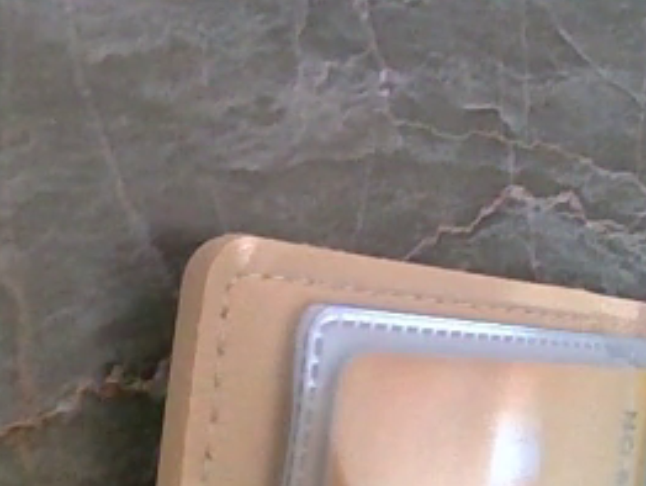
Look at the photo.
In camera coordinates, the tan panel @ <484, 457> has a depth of 10 centimetres.
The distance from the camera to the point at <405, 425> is 10 centimetres.
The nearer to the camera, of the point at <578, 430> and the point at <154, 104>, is the point at <154, 104>.
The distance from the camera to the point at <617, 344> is 12 centimetres.
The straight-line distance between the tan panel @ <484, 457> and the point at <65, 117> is 6 centimetres.
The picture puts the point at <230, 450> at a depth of 9 centimetres.
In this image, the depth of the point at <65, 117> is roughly 8 centimetres.
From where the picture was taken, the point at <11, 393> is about 8 centimetres away.
